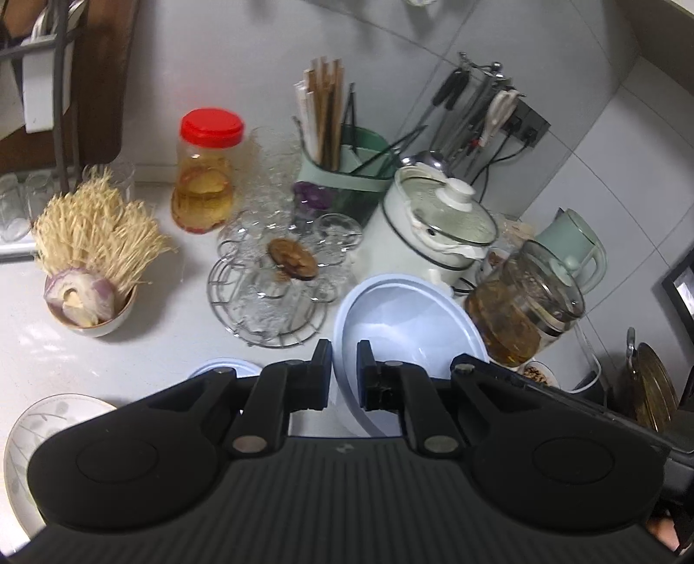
> Say the depth of the green kettle seen at (573, 247). Give it in inches. Answer in a sentence.
The green kettle seen at (573, 247) sits 25.2 inches from the camera.
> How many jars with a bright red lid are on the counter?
There is one jar with a bright red lid.
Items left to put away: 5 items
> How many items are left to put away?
5 items
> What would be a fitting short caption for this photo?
Gripper over a cluttered kitchen counter
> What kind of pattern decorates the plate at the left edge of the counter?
A faint leafy pattern
